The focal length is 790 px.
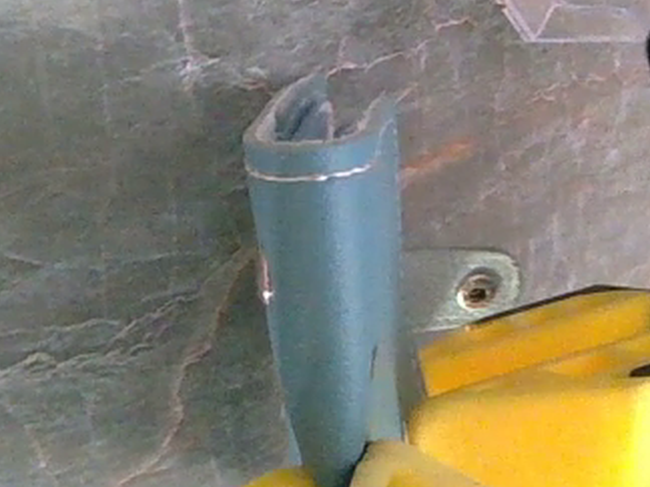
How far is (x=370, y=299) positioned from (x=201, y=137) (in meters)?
0.072

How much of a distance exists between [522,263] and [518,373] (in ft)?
0.390

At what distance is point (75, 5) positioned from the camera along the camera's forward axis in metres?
0.120

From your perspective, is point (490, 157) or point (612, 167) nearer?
point (490, 157)

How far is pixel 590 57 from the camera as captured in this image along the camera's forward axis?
232mm

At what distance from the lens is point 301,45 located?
15.4 centimetres

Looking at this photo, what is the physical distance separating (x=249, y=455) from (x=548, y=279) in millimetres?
123

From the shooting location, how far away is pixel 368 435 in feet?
0.293

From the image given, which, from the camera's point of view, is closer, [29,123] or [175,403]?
[29,123]

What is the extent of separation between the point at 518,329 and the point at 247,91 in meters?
0.072

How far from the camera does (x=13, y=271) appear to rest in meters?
0.128

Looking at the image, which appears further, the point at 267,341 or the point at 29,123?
the point at 267,341

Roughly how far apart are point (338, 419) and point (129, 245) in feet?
0.230

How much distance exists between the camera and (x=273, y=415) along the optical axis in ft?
0.604

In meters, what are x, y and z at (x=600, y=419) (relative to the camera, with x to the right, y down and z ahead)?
(0.038, 0.024, 0.111)

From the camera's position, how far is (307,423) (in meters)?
0.085

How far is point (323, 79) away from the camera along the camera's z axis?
0.529ft

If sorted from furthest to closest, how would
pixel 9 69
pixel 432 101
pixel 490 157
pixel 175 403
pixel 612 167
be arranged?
pixel 612 167
pixel 490 157
pixel 432 101
pixel 175 403
pixel 9 69

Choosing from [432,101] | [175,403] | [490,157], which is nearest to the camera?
[175,403]

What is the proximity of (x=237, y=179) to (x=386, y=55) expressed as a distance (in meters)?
0.046

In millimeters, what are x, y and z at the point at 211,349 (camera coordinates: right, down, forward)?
(-23, 22, 164)

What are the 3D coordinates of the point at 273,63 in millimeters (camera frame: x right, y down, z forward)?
(-10, -35, 151)

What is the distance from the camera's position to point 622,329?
160 mm
